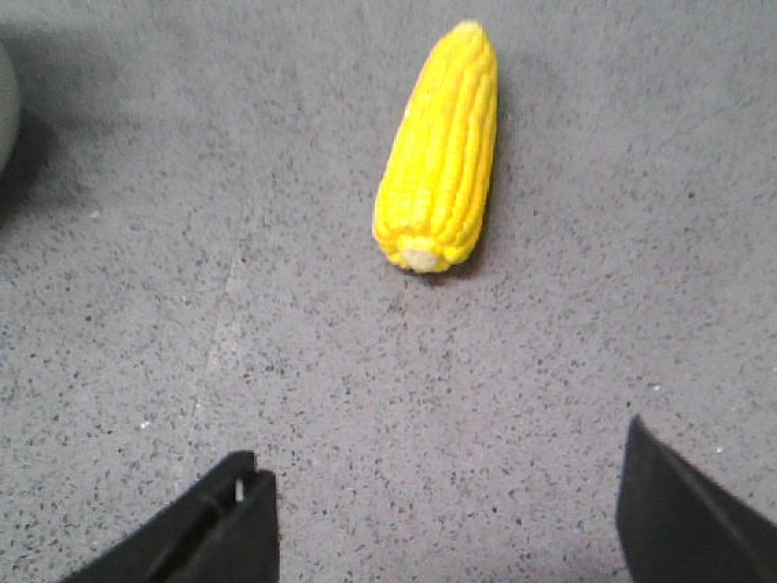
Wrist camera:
Along the gripper's pointing direction, the corn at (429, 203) lies ahead of the fingertips by 0.197m.
The end effector points straight at the corn after shifting 0.005m left and 0.011m up.
